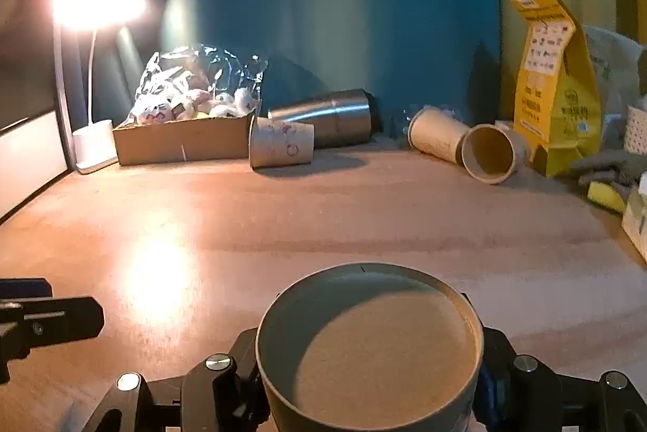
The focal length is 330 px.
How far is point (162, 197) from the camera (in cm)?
34.0
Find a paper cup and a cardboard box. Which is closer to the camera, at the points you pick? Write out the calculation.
Paper cup: pixel (277, 143), depth ≈ 39.9 cm
Cardboard box: pixel (224, 136), depth ≈ 44.3 cm
Depths: 39.9 < 44.3
Closer to the camera: paper cup
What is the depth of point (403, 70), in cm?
51.9
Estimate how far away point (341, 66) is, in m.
0.529
